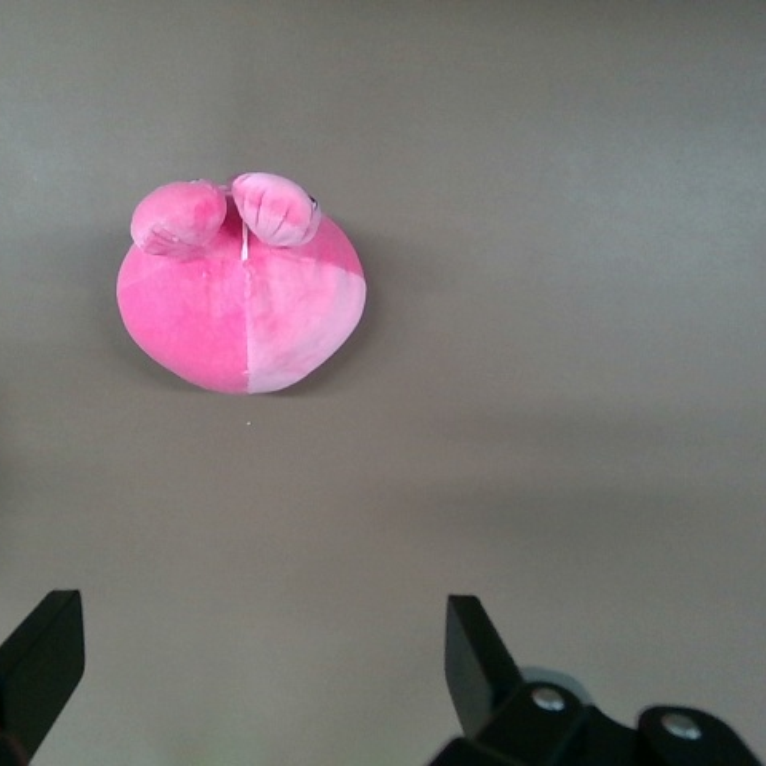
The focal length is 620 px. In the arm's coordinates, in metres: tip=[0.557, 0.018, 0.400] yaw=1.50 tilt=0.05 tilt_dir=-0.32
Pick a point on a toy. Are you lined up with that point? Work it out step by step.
Toy: pixel (241, 283)
Going straight down, the gripper lands at: (301, 378)
Offset right in the picture ≈ -0.035 m
Offset up in the picture ≈ 0.086 m
Picture right, in the arm's axes = (cos(yaw), sin(yaw)) = (cos(1.50), sin(1.50)) = (0.071, 0.997)
Picture up, in the arm's axes = (-sin(yaw), cos(yaw)) = (-0.997, 0.071)
Move = offset right · picture right + offset up · picture up = -0.035 · (0.071, 0.997) + 0.086 · (-0.997, 0.071) = (-0.088, -0.029) m
Target = tip + move = (0.557, 0.018) + (-0.088, -0.029) = (0.469, -0.011) m
Length of the move = √((-0.088)² + (-0.029)²) = 0.093 m
Lined up (within 0.02 m)? 0.093 ≥ 0.02, so no
